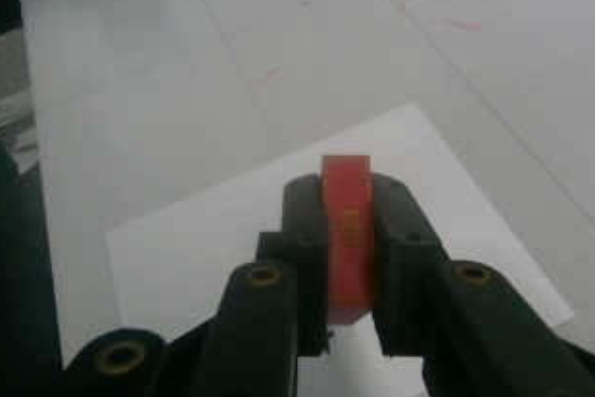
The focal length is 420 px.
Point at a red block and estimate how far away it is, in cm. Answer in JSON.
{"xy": [346, 169], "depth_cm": 9.8}
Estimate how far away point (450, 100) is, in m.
0.188
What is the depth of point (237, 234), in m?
0.169
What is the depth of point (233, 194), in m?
0.178
